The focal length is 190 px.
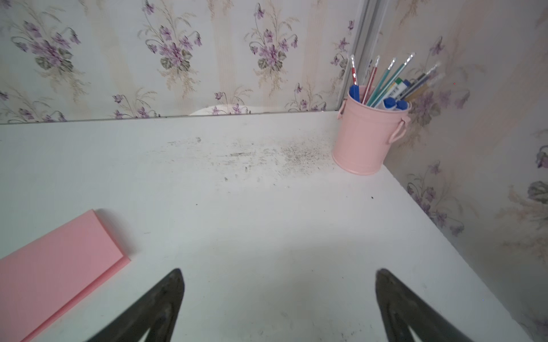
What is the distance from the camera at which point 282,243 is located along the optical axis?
248 mm

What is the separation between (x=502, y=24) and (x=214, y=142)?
45.0 centimetres

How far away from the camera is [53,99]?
44.7 cm

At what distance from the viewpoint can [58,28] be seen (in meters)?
0.383

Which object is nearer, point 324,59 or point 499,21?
point 499,21

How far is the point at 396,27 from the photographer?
0.381 meters

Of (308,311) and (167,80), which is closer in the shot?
(308,311)

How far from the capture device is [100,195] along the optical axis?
11.30 inches

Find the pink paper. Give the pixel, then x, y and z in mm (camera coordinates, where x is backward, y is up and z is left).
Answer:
[56, 266], at (-212, -100, 243)

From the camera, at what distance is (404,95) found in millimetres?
305

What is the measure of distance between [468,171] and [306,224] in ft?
0.802

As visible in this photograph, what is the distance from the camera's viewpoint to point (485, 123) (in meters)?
0.255

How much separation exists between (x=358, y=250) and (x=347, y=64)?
473 mm

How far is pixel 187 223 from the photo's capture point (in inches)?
10.26

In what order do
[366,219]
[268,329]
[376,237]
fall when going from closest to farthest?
[268,329]
[376,237]
[366,219]

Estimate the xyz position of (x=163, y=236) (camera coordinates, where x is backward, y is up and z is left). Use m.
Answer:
(-0.246, -0.080, 0.144)

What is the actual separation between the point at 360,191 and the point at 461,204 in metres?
0.141

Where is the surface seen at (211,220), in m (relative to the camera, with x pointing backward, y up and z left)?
(-0.266, -0.066, 0.090)
